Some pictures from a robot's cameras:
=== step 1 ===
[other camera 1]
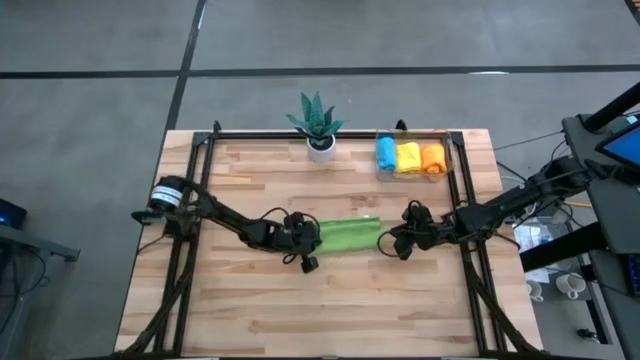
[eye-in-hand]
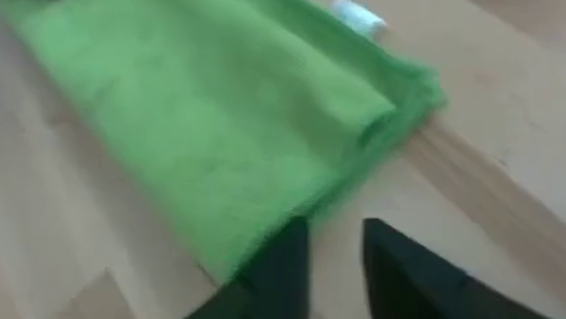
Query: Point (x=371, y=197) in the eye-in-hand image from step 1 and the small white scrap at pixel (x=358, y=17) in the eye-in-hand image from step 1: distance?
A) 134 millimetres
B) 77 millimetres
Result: B
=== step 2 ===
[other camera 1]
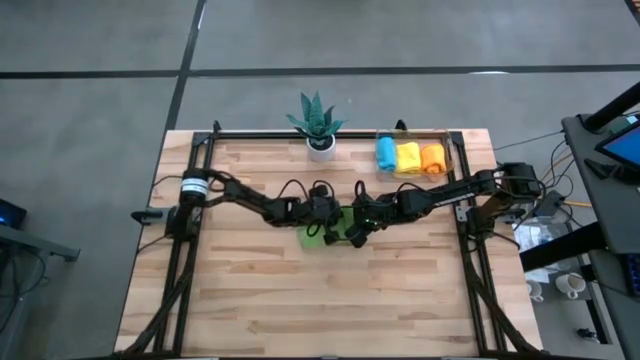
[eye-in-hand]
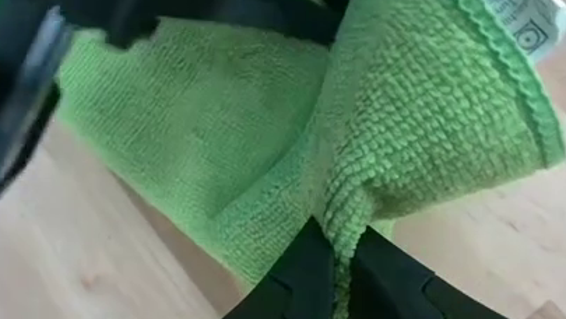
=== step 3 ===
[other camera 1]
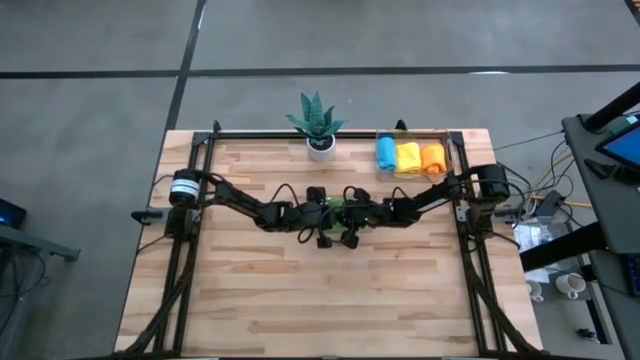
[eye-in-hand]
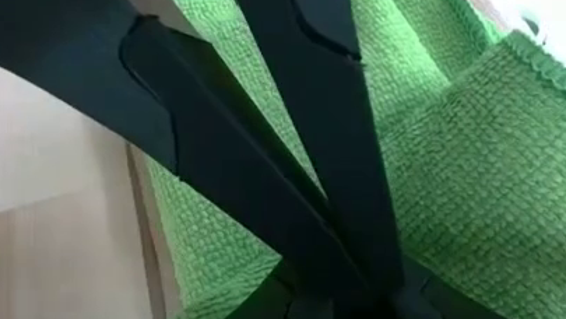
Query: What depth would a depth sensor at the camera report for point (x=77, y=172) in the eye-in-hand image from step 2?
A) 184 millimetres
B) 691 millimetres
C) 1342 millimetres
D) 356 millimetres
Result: A
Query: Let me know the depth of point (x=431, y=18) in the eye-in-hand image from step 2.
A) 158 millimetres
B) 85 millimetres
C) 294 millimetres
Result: B
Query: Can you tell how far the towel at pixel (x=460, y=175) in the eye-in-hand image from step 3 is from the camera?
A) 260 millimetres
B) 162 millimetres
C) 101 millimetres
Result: C
